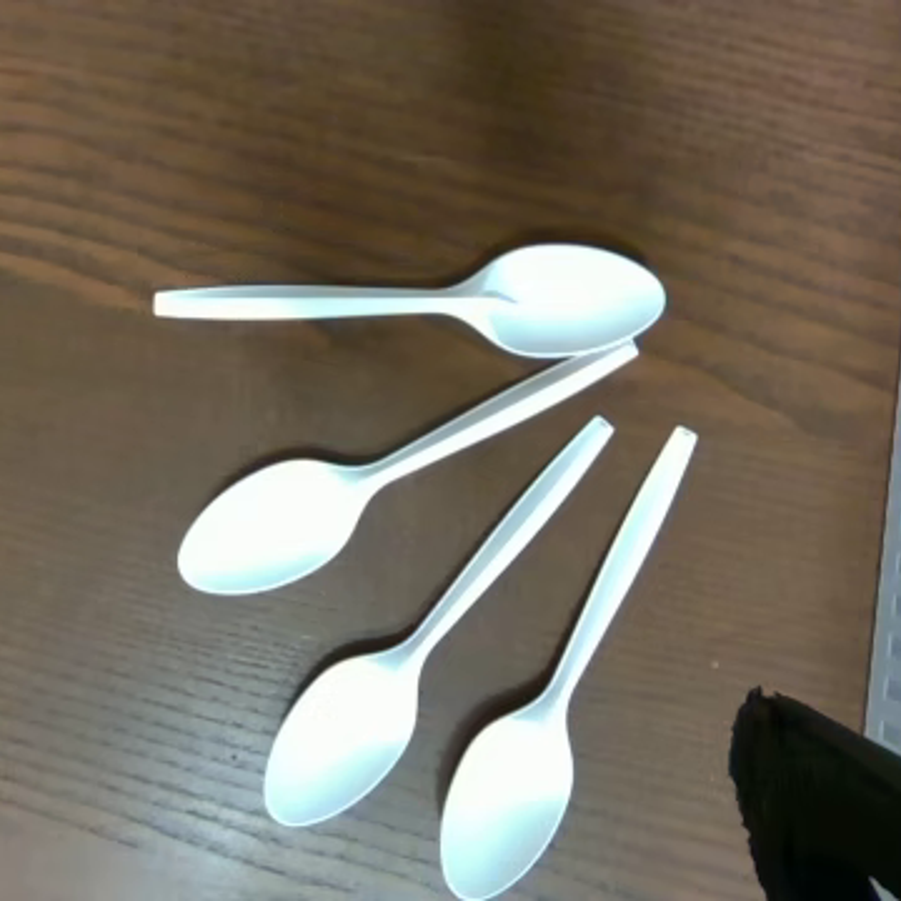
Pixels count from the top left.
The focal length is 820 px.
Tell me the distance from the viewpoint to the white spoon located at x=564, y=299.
270 mm

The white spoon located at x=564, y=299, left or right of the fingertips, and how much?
74 mm to the right

